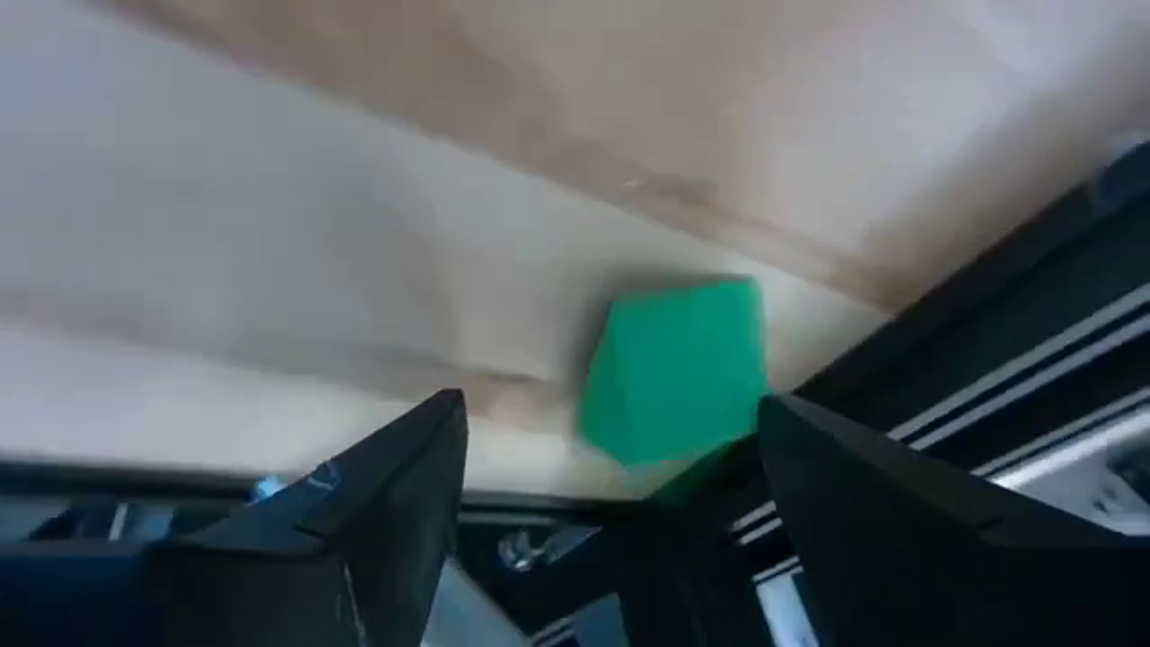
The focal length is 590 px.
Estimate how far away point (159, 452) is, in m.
0.12
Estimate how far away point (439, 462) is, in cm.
8.6
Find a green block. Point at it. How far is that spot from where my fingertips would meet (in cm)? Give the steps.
Where the fingertips would meet: at (631, 421), depth ≈ 10.9 cm
Green block: at (676, 378), depth ≈ 11.4 cm
Forward = object depth - fingertip depth = 11.4 - 10.9 = 0.5 cm
Right of the fingertips ≈ 0.9 cm
Down from the fingertips ≈ -0.7 cm
Distance = √(forward² + right² + down²) = √(0.5² + 0.9² + (-0.7)²) = 1.2 cm
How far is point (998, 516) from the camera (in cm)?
6.3
